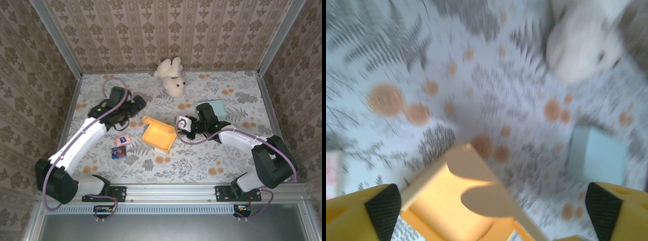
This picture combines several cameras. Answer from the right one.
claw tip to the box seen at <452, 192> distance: 20cm.
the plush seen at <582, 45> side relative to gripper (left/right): Right.
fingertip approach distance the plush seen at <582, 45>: 25cm.
